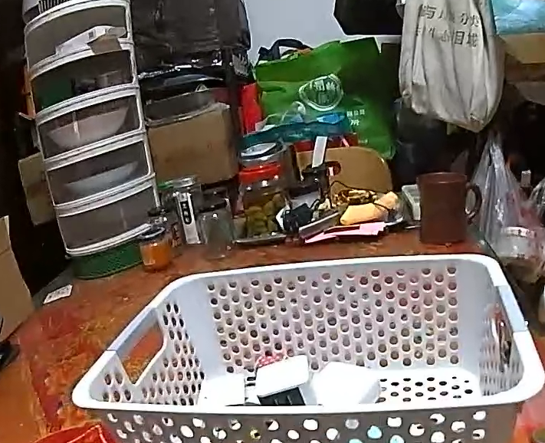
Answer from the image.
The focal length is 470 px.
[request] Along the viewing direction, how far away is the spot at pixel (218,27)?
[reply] 1.46 metres.
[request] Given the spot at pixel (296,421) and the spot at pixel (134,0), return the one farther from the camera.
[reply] The spot at pixel (134,0).
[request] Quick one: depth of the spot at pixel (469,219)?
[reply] 0.87 metres.
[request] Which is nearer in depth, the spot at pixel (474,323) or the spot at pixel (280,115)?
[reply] The spot at pixel (474,323).
